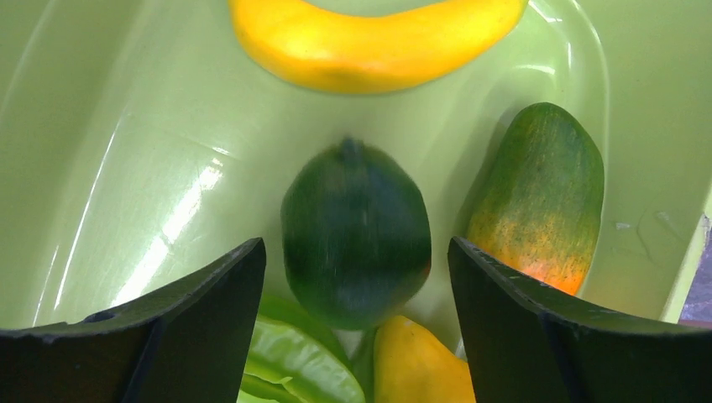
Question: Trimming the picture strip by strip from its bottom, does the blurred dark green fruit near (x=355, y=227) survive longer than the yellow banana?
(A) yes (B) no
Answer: (B) no

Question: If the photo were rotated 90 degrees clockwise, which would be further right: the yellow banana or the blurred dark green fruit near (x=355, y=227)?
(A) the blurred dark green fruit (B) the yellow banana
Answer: (B) the yellow banana

